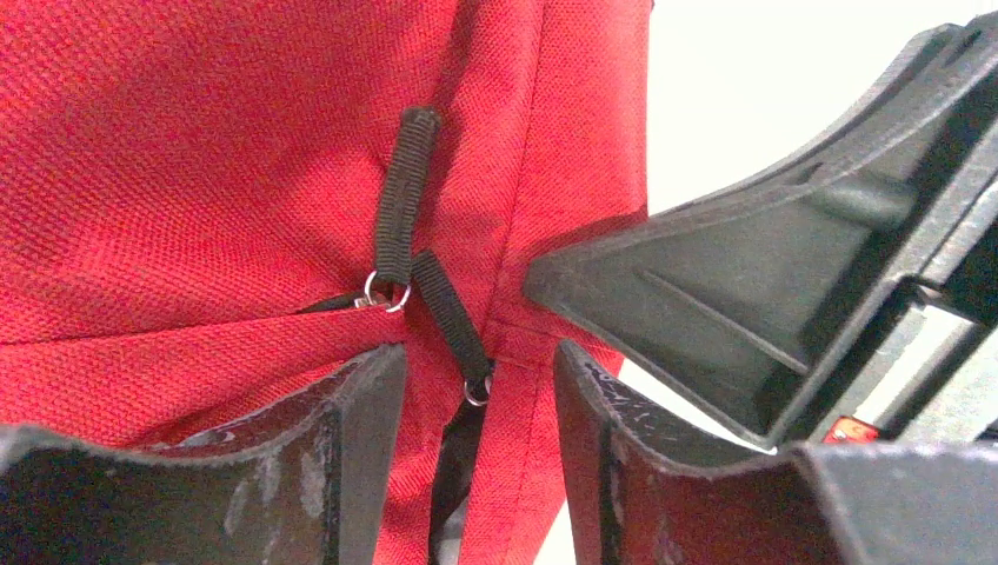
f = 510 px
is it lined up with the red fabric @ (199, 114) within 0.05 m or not no
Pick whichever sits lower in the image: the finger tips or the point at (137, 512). the point at (137, 512)
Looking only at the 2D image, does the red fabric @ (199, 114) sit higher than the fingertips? yes
